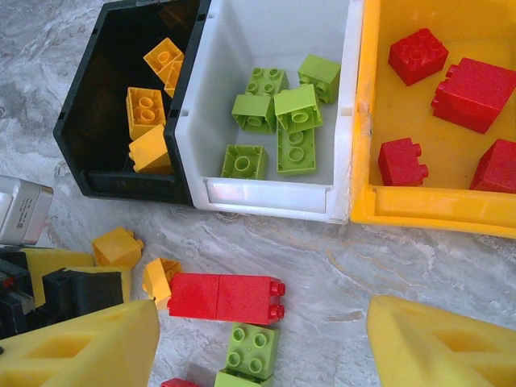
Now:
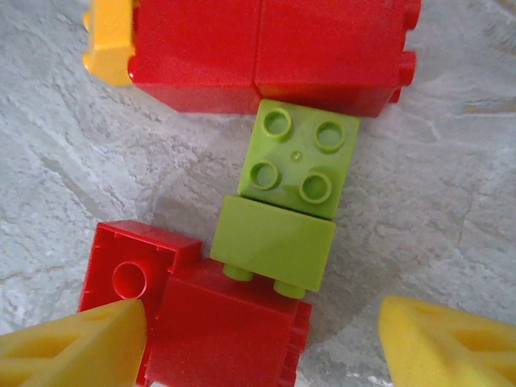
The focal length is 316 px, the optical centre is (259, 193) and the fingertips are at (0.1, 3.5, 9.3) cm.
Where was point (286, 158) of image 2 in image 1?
[244, 349]
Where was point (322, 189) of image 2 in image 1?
[258, 366]
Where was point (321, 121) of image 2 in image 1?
[256, 333]
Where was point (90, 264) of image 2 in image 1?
out of view
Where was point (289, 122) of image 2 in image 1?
[243, 335]
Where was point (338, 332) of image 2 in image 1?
out of view
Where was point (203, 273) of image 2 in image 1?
out of view
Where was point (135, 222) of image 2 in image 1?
[177, 379]
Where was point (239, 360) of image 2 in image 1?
out of view
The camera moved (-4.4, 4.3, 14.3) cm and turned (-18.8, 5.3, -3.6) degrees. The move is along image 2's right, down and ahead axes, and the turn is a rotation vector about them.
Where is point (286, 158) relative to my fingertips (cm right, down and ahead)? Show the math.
In image 1: (244, 349)
Lens distortion: small
Corrected for the turn = (244, 349) rotated by (18.8, -5.3, 3.6) degrees = (211, 233)
Disparity in x = 211 - 286 = -75 px
Pixels from centre = 211 - 259 = -48 px
Depth = (focal length * move right - pixels from centre * move ahead) / disparity = (316 * (-4.4) - (-48) * 14.3) / (-75) = (-1390.4 - (-686.4)) / (-75) = -704 / (-75) = 9.4 cm
Right of the camera = (x - centre x) * depth / focal length = (286 - 259) * 9.4 / 316 = 0.8 cm
Down from the camera = (y - centre y) * depth / focal length = (158 - 193) * 9.4 / 316 = -1.0 cm
From the fingertips = (right, down, depth) - fingertips = (0.8, -1.0, 9.4) - (0.1, 3.5, 9.3) = (0.7, -4.5, 0.1) cm
Would closing now pinch that exact spot? no
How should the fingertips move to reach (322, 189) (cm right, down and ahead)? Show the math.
In image 1: (258, 366)
Lens distortion: small
Corrected for the turn = (258, 366) rotated by (18.8, -5.3, 3.6) degrees = (223, 248)
Disparity in x = 223 - 322 = -99 px
Pixels from centre = 223 - 259 = -36 px
Depth = (focal length * move right - pixels from centre * move ahead) / disparity = (316 * (-4.4) - (-36) * 14.3) / (-99) = (-1390.4 - (-514.8)) / (-99) = -875.6 / (-99) = 8.8 cm
Right of the camera = (x - centre x) * depth / focal length = (322 - 259) * 8.8 / 316 = 1.8 cm
Down from the camera = (y - centre y) * depth / focal length = (189 - 193) * 8.8 / 316 = -0.1 cm
From the fingertips = (right, down, depth) - fingertips = (1.8, -0.1, 8.8) - (0.1, 3.5, 9.3) = (1.7, -3.6, -0.5) cm
Would closing now pinch that exact spot? no
